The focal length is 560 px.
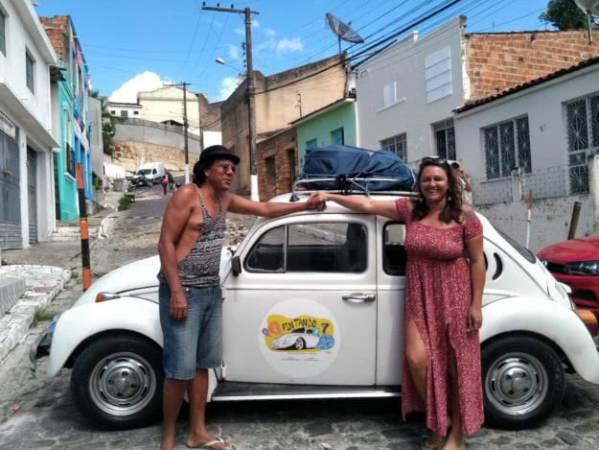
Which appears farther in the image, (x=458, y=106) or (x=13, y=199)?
(x=458, y=106)

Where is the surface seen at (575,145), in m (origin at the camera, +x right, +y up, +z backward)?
(5.99, 1.73, -12.08)

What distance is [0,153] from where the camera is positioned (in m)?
11.5

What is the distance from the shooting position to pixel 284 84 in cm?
2935

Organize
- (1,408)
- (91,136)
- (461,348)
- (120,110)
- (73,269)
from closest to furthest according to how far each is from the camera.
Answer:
1. (461,348)
2. (1,408)
3. (73,269)
4. (91,136)
5. (120,110)

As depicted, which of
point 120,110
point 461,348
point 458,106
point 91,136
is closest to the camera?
point 461,348

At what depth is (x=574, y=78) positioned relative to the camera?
11681 millimetres

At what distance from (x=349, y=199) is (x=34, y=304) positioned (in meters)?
5.18

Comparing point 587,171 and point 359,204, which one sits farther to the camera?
point 587,171

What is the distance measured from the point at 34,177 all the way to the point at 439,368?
49.8ft

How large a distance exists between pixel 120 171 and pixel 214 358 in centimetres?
4891

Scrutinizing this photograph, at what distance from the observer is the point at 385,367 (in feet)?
11.9

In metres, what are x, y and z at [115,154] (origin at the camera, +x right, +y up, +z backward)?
(-18.40, 7.02, -56.32)

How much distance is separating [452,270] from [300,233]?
3.51 feet

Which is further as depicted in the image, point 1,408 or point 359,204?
point 1,408

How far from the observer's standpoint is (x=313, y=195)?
3655mm

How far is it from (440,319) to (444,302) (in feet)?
0.36

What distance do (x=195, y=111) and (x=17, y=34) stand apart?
2446 inches

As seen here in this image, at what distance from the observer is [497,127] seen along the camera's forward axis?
47.0 ft

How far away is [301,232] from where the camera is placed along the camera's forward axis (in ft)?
12.6

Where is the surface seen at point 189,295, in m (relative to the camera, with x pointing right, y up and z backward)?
(-0.64, -0.41, -3.29)

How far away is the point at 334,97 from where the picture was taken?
29.0 metres

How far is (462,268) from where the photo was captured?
10.8ft
